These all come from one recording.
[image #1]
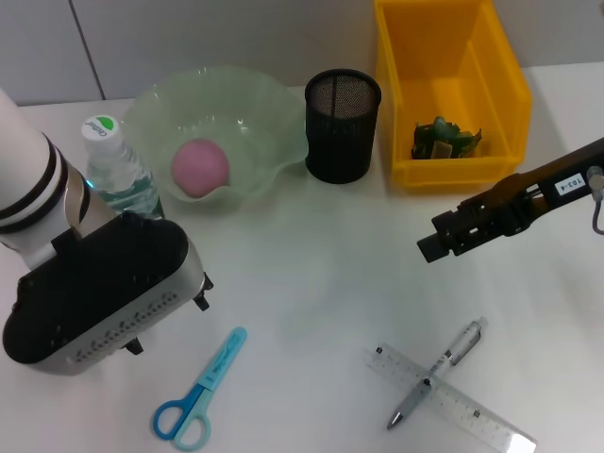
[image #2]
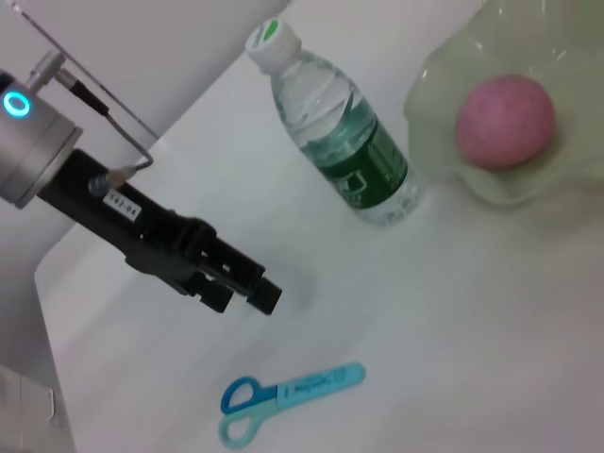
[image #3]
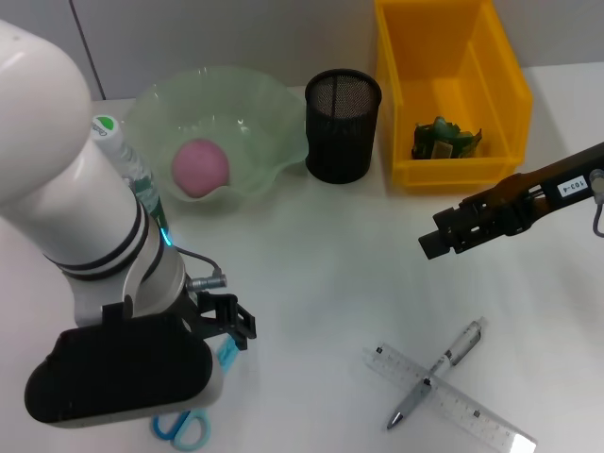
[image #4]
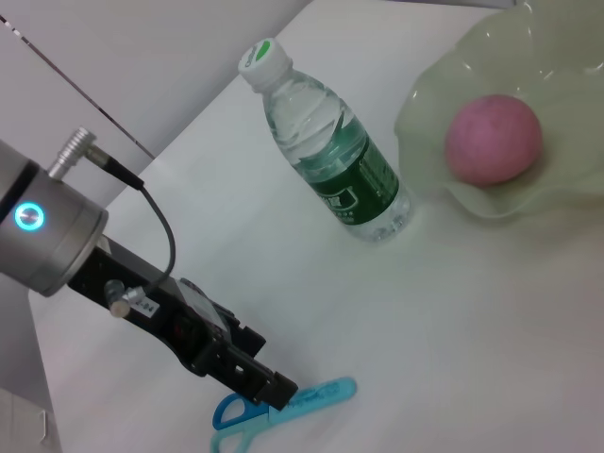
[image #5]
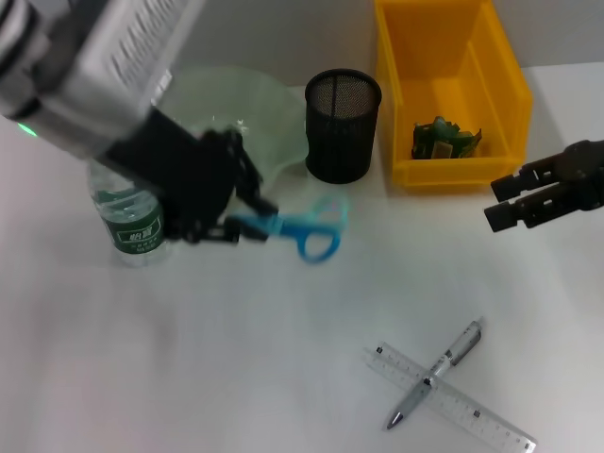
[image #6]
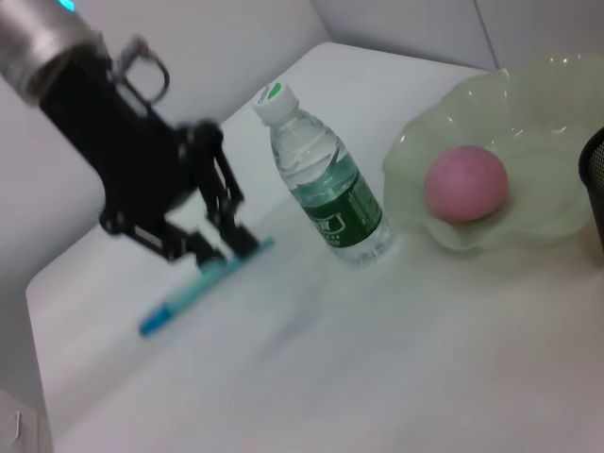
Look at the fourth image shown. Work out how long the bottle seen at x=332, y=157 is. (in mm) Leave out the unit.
177
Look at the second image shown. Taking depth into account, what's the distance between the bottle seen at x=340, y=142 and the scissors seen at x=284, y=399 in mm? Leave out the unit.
183
